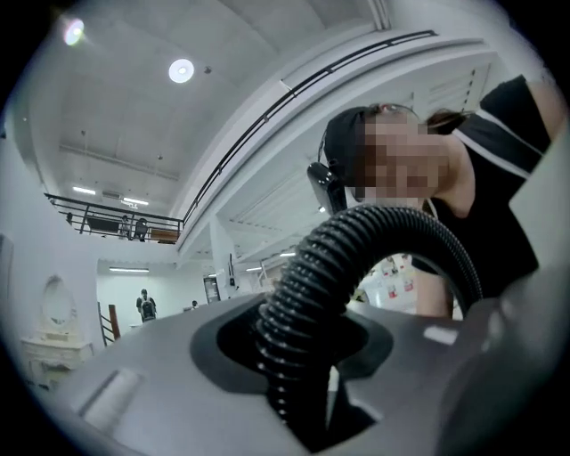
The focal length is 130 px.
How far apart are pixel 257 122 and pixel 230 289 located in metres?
2.632

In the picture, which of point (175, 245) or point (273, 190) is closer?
point (273, 190)

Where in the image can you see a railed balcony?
(98, 218)

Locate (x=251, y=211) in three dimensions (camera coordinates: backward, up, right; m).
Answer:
(-2.666, 0.322, -0.770)

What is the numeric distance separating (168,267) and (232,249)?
12.535ft

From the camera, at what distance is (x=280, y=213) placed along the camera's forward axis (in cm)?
313.0

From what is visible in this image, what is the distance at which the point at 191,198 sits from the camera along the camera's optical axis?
426.3 centimetres

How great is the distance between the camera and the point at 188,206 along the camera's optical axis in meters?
4.445

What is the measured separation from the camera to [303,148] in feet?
4.404

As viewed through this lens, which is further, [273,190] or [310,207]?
[310,207]

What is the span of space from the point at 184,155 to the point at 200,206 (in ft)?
10.355

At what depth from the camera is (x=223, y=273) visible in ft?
5.235

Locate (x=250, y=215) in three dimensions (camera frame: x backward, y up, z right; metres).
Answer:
(-2.813, 0.244, -0.831)

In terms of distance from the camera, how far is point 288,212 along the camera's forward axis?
125.20 inches

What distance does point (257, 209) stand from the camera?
267.6 cm

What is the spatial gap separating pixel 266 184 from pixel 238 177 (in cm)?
52.6

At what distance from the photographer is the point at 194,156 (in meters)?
3.714

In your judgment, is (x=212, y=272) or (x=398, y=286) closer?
(x=398, y=286)
